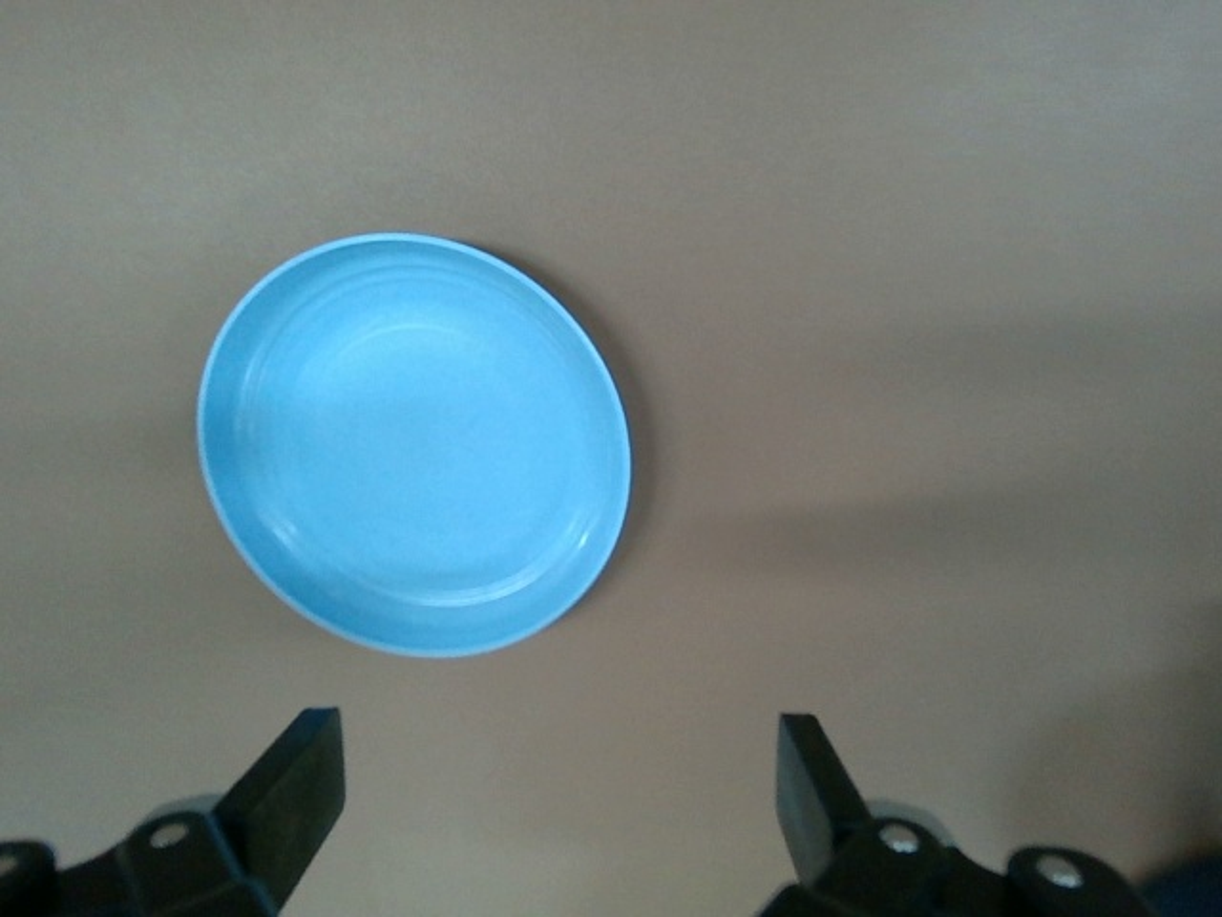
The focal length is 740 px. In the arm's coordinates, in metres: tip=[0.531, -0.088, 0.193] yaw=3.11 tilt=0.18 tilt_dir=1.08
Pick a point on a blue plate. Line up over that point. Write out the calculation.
Blue plate: pixel (413, 430)
Going straight down, the gripper lands at: (619, 485)
Gap right in the image ~ -0.098 m
Gap up in the image ~ 0.022 m
Image right, in the arm's axes = (cos(yaw), sin(yaw)) = (cos(3.11), sin(3.11)) = (-1.000, 0.032)
Image up, in the arm's axes = (-sin(yaw), cos(yaw)) = (-0.032, -1.000)
Move = gap right * image right + gap up * image up = -0.098 * (-1.000, 0.032) + 0.022 * (-0.032, -1.000) = (0.097, -0.025) m
Target = tip + move = (0.531, -0.088) + (0.097, -0.025) = (0.628, -0.113) m
Distance to move = sqrt(0.097**2 + (-0.025)**2) = 0.100 m
Lined up before the move (within 0.02 m)? 0.100 >= 0.02, so no
